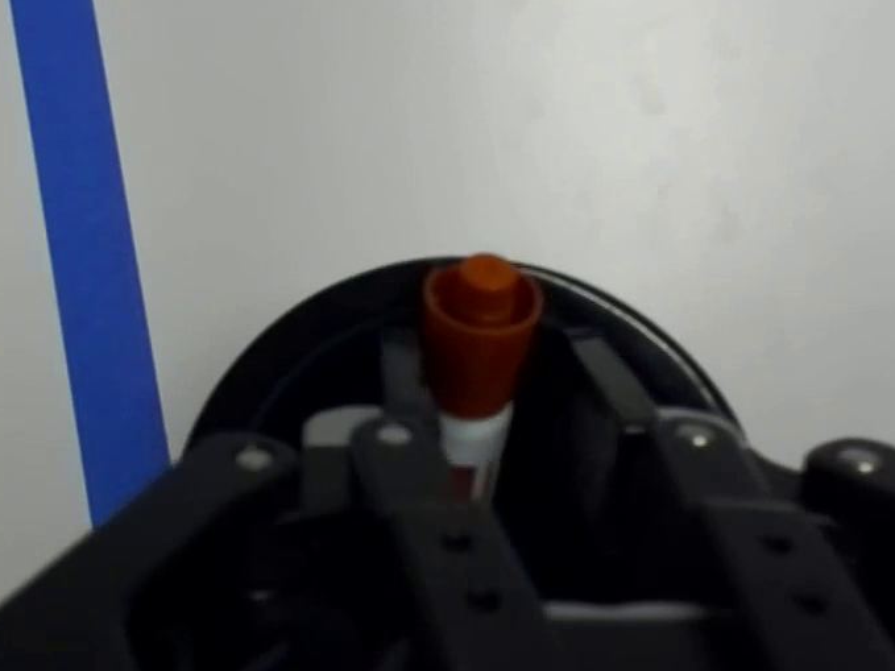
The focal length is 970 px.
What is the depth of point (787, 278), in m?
0.260
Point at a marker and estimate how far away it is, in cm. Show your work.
Pixel: (484, 299)
Opposite edges: (423, 359), (516, 386)
Span in pixels = √((516 − 423)² + (386 − 359)²) = 97 px
Actual span ≈ 1.6 cm
Distance from the camera = focal length × actual span / span in pixels = 970 × 1.6 / 97 = 16.0 cm
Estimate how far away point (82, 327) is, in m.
0.271
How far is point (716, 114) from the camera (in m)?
0.266
